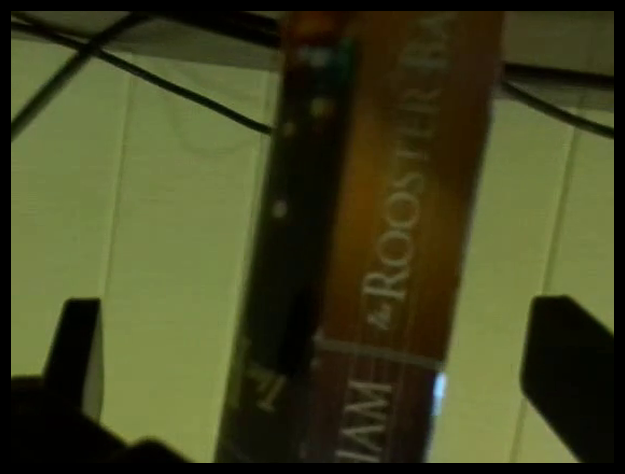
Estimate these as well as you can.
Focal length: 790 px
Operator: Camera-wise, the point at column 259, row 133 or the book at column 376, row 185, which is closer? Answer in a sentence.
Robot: When the point at column 259, row 133 and the book at column 376, row 185 are compared by distance to the camera, the closer is the book at column 376, row 185.
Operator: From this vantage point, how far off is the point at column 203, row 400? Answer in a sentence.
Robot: The depth of the point at column 203, row 400 is 473 mm.
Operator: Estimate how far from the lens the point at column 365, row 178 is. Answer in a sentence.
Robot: From the lens, the point at column 365, row 178 is about 142 mm away.
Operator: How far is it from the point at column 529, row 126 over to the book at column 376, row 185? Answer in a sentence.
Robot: A straight line from the point at column 529, row 126 to the book at column 376, row 185 would be 320 mm long.
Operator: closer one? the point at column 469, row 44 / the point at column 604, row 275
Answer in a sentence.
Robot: From the camera's viewpoint, the closer of the point at column 469, row 44 and the point at column 604, row 275 is the point at column 469, row 44.
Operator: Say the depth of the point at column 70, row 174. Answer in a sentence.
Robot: Relative to the camera, the point at column 70, row 174 sits at a depth of 464 mm.
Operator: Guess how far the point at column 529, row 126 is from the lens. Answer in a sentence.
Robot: The distance between the lens and the point at column 529, row 126 is 441 mm.
